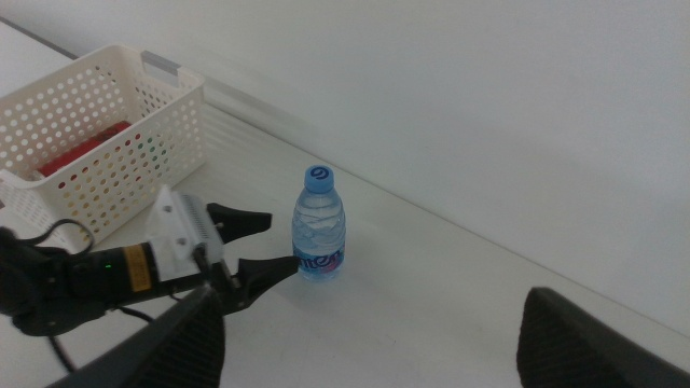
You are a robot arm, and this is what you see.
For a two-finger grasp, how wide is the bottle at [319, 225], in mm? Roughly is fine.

61 millimeters

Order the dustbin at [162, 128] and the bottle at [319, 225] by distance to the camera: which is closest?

the bottle

